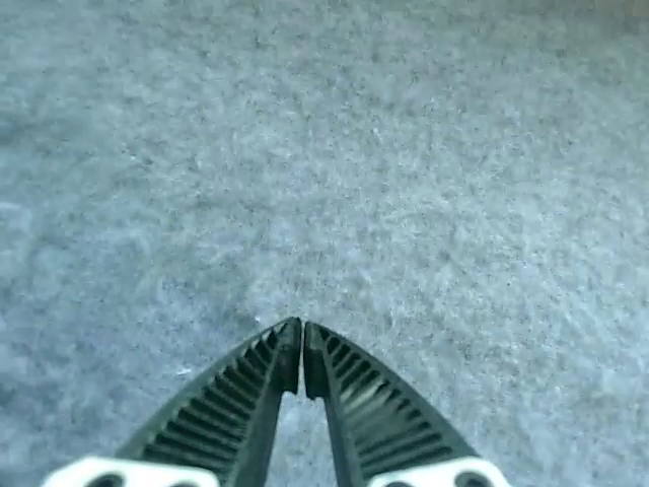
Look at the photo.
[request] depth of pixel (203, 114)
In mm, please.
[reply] 203 millimetres.
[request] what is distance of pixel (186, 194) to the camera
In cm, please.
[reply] 18.4 centimetres.
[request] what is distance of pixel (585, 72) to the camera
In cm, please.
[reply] 27.0 centimetres.
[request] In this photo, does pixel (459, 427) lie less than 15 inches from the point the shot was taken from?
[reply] Yes.
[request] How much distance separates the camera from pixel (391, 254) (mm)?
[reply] 190 millimetres.
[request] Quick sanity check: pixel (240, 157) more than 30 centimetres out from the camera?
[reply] No.
